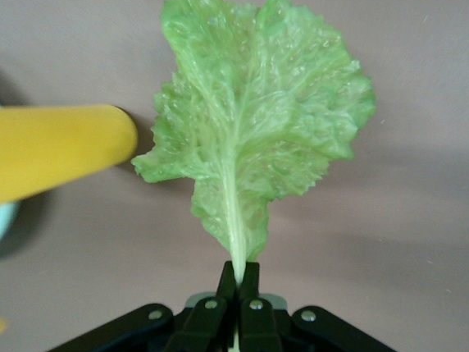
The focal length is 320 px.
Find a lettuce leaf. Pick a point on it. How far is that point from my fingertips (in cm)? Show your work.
Where the fingertips would meet: pixel (243, 282), depth ~ 16.4 cm
Lettuce leaf: pixel (266, 99), depth ~ 15.5 cm
Forward = object depth - fingertip depth = 15.5 - 16.4 = -0.9 cm
Right of the fingertips ~ 1.2 cm
Down from the fingertips ~ -9.2 cm
Total distance = sqrt(forward**2 + right**2 + down**2) = sqrt((-0.9)**2 + 1.2**2 + (-9.2)**2) = 9.3 cm
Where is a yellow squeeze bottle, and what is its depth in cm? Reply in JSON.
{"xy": [52, 146], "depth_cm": 16.6}
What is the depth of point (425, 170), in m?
0.238
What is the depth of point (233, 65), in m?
0.154
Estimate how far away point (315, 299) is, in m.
0.272
